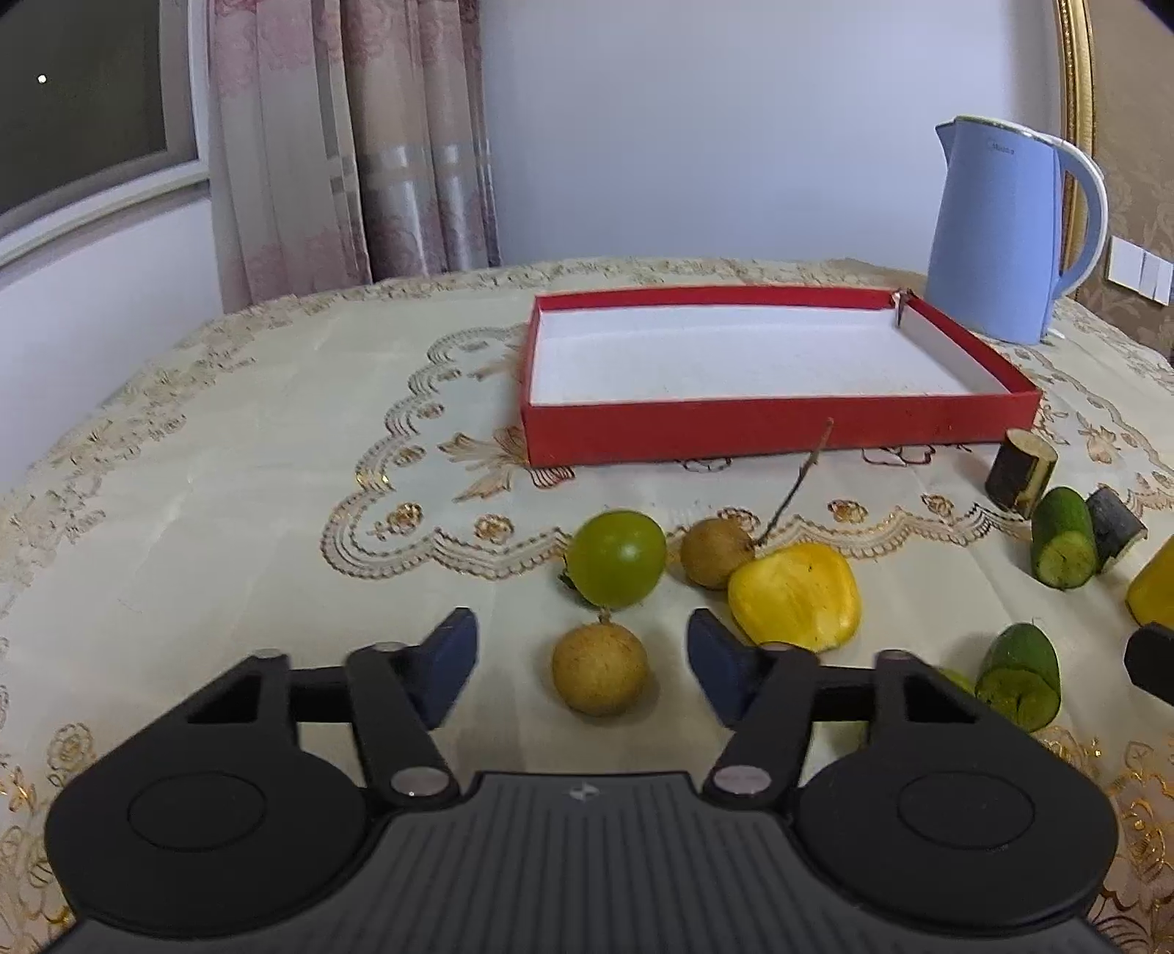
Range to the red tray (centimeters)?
34.8
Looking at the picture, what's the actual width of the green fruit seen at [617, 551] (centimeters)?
3.2
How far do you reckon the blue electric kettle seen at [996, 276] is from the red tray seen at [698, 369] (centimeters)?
36.9
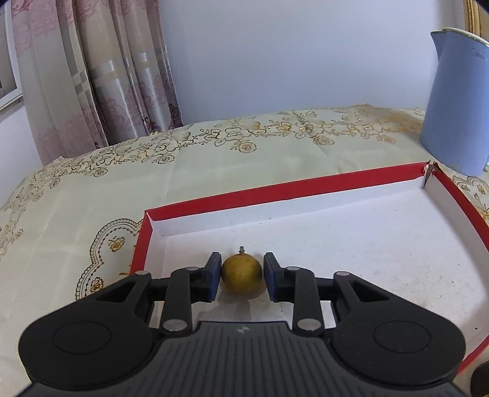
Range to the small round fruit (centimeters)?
13.9
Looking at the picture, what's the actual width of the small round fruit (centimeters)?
2.8
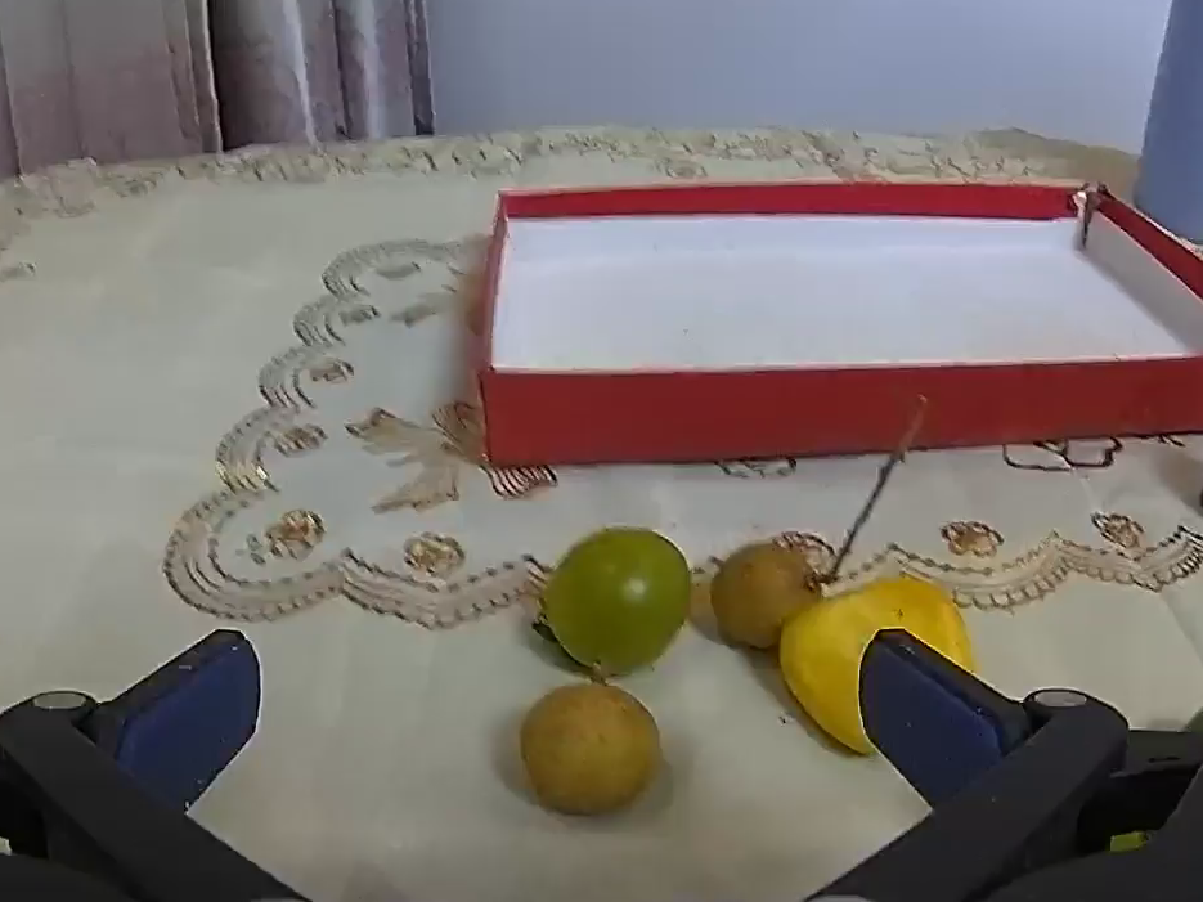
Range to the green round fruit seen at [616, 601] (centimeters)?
21.9
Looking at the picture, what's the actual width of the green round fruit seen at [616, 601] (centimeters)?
3.2
